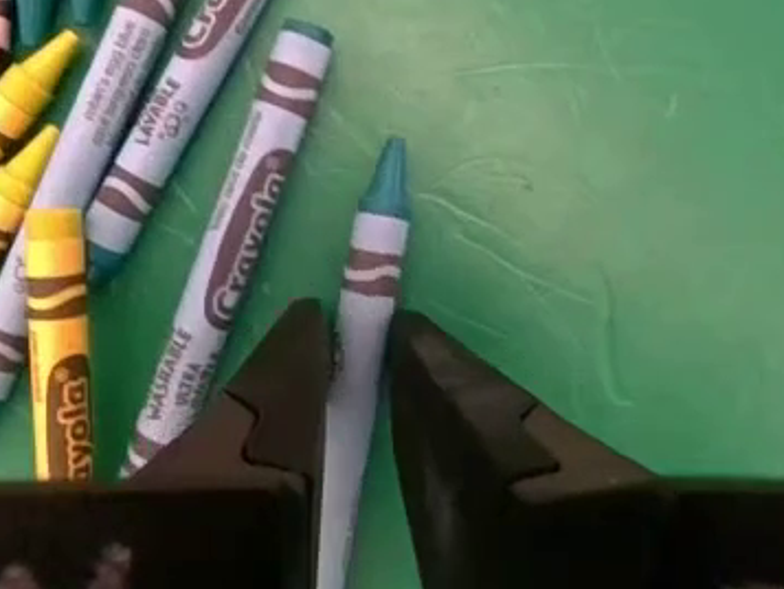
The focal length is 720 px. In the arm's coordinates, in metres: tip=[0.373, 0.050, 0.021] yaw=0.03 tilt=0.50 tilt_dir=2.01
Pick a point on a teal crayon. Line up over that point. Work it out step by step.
Teal crayon: at (367, 297)
Where the gripper would land: (359, 341)
Gap right in the picture ≈ 0.002 m
Gap up in the picture ≈ 0.007 m
Picture right, in the arm's axes = (cos(yaw), sin(yaw)) = (cos(0.03), sin(0.03)) = (1.000, 0.030)
Picture up, in the arm's axes = (-sin(yaw), cos(yaw)) = (-0.030, 1.000)
Move = gap right × picture right + gap up × picture up = 0.002 × (1.000, 0.030) + 0.007 × (-0.030, 1.000) = (0.002, 0.007) m
New position = tip + move = (0.373, 0.050) + (0.002, 0.007) = (0.375, 0.057) m
Distance to move = √(0.002² + 0.007²) = 0.007 m
Lined up before moving (within 0.02 m)? 0.007 < 0.02, so yes
